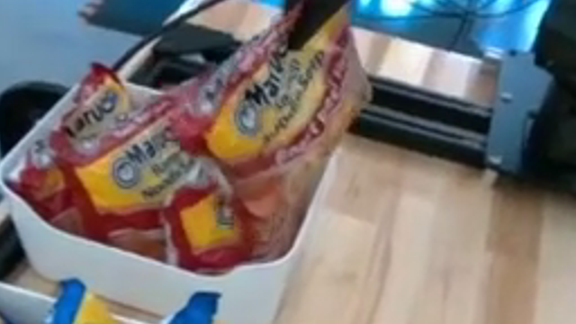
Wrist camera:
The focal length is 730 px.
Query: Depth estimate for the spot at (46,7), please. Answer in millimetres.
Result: Roughly 2679 mm.
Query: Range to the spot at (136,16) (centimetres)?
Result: Estimated at 268.6 cm.
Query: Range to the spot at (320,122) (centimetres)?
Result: Roughly 42.9 cm.
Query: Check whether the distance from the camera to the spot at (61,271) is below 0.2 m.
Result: no
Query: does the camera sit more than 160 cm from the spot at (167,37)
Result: no
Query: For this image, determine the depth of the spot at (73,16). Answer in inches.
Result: The depth is 104.6 in.
